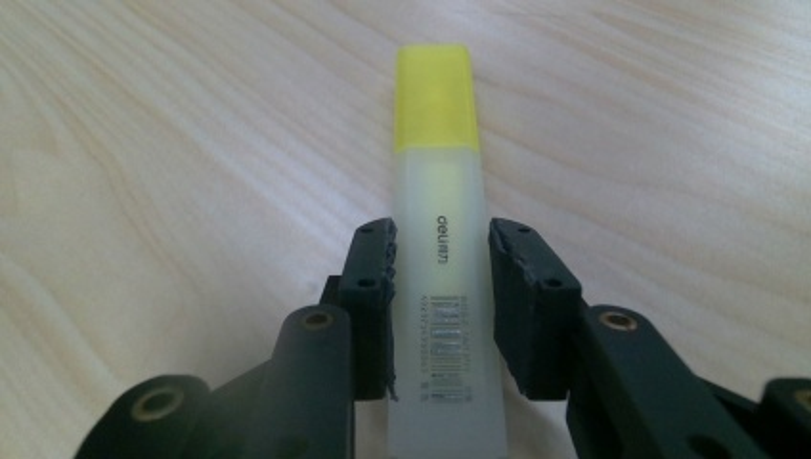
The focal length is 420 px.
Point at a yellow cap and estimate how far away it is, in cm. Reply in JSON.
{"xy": [435, 111], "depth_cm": 11.4}
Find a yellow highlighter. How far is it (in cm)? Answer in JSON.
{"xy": [446, 415], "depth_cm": 7.9}
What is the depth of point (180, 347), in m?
0.109
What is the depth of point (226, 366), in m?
0.106
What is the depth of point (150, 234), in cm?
12.4
